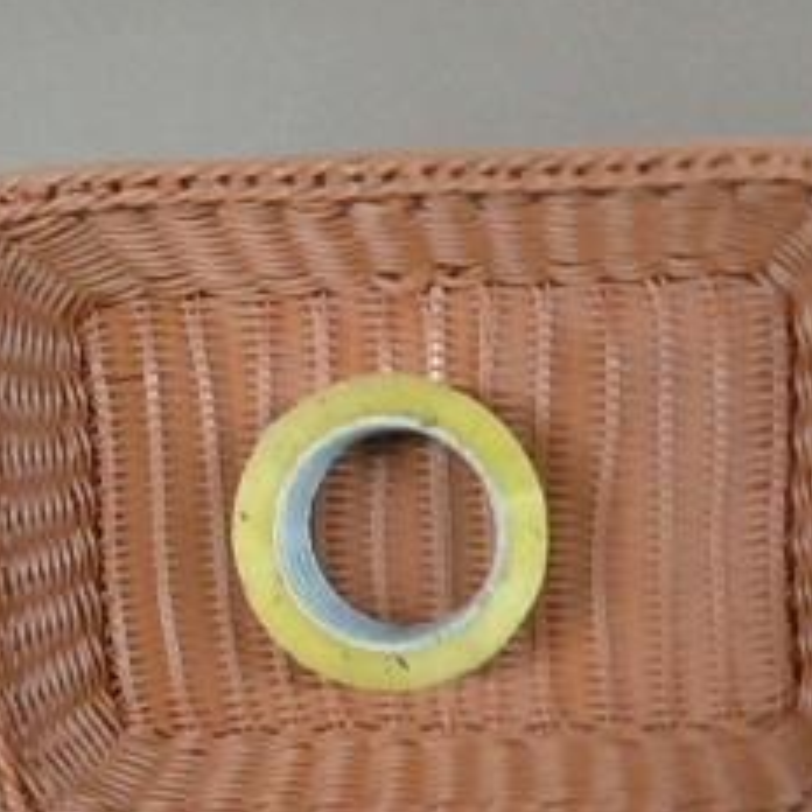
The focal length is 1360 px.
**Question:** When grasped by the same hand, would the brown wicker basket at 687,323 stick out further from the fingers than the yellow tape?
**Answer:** Yes

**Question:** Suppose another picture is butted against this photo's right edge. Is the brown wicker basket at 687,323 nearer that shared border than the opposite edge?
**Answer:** Yes

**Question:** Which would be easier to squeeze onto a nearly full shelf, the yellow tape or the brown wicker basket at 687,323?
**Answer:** The yellow tape

